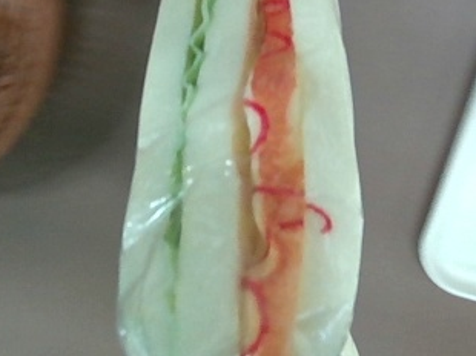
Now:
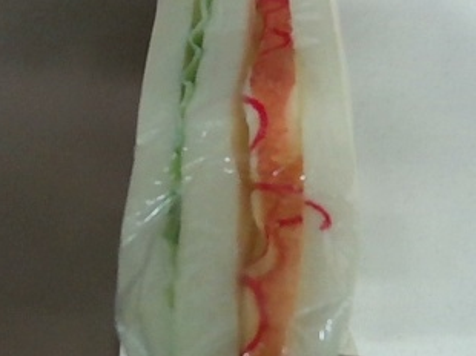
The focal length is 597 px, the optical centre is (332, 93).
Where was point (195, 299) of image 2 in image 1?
moved
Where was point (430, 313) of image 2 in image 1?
out of view
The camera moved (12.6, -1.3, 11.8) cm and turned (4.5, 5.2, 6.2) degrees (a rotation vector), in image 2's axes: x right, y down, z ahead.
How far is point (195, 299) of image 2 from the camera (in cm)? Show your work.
In image 1: it moved, so can't triangulate
Depth ≈ 10.7 cm
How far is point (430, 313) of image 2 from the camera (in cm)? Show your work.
In image 1: out of view, so can't triangulate
Depth ≈ 25.3 cm
